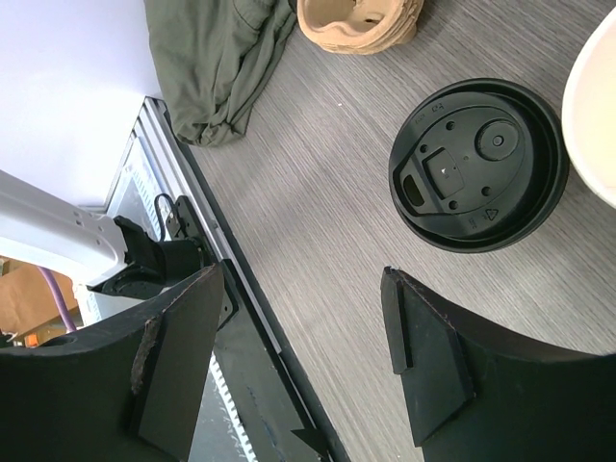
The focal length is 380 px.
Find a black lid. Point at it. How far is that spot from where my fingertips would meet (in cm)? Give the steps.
Where the fingertips would meet: at (302, 276), depth ~ 14.9 cm
Black lid: at (476, 164), depth ~ 17.8 cm
Forward = object depth - fingertip depth = 17.8 - 14.9 = 2.9 cm
Right of the fingertips ~ 8.2 cm
Down from the fingertips ~ -5.0 cm
Distance = sqrt(forward**2 + right**2 + down**2) = sqrt(2.9**2 + 8.2**2 + (-5.0)**2) = 10.0 cm
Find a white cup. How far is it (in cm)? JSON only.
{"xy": [596, 107], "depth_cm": 12.4}
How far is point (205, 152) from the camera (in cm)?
52.4
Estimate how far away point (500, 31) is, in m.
0.26
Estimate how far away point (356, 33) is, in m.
0.28
